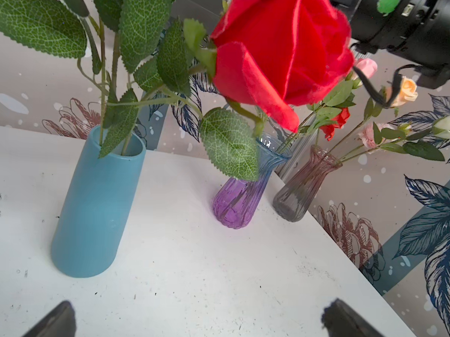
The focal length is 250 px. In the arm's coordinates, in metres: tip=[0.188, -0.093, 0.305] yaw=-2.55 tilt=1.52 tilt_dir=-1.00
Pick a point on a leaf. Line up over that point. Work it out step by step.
Leaf: at (26, 14)
Spot straight below the gripper: below the picture
Offset right in the picture ≈ -0.141 m
Offset up in the picture ≈ 0.141 m
Picture right, in the arm's axes = (cos(yaw), sin(yaw)) = (cos(-2.55), sin(-2.55)) = (-0.830, -0.558)
Picture up, in the arm's axes = (-sin(yaw), cos(yaw)) = (0.558, -0.830)
Move = offset right × picture right + offset up × picture up = -0.141 × (-0.830, -0.558) + 0.141 × (0.558, -0.830) = (0.196, -0.038) m
Target = tip + move = (0.188, -0.093) + (0.196, -0.038) = (0.384, -0.131) m
Length of the move = √(0.196² + (-0.038)²) = 0.200 m
Already lined up (within 0.02 m)? 0.200 ≥ 0.02, so no
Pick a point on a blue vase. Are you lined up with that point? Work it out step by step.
Blue vase: at (104, 181)
Spot straight below the gripper: below the picture
Offset right in the picture ≈ -0.073 m
Offset up in the picture ≈ 0.206 m
Picture right, in the arm's axes = (cos(yaw), sin(yaw)) = (cos(-2.55), sin(-2.55)) = (-0.830, -0.558)
Picture up, in the arm's axes = (-sin(yaw), cos(yaw)) = (0.558, -0.830)
Move = offset right × picture right + offset up × picture up = -0.073 × (-0.830, -0.558) + 0.206 × (0.558, -0.830) = (0.176, -0.130) m
Target = tip + move = (0.188, -0.093) + (0.176, -0.130) = (0.364, -0.223) m
Length of the move = √(0.176² + (-0.130)²) = 0.219 m
Lined up (within 0.02 m)? 0.219 ≥ 0.02, so no
